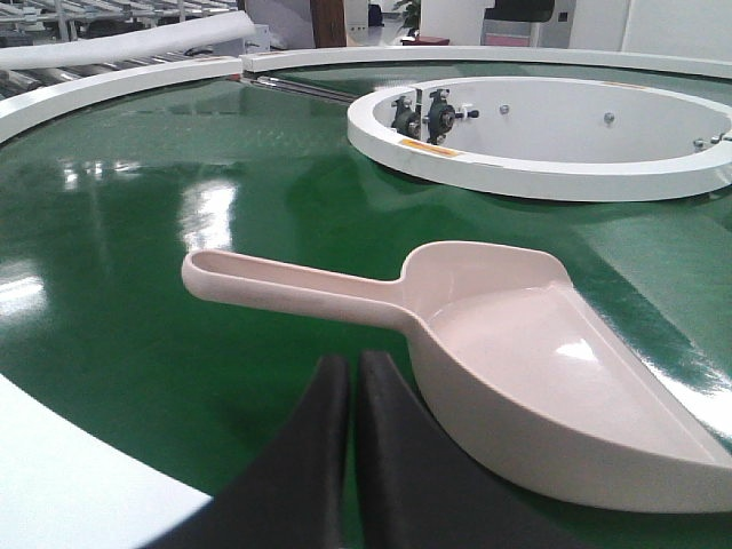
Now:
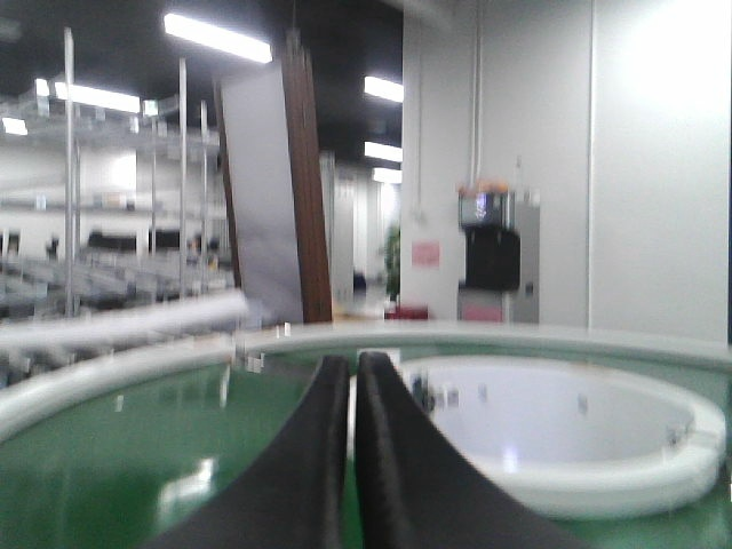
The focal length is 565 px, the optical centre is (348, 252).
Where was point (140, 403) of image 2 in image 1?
[149, 108]
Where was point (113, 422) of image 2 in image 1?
[123, 125]
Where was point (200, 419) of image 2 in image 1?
[212, 124]
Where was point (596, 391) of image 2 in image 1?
[625, 104]
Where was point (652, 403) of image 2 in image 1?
[684, 112]
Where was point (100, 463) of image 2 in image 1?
[114, 157]
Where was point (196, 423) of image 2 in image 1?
[207, 127]
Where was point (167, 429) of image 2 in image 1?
[179, 131]
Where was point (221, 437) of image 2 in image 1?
[234, 138]
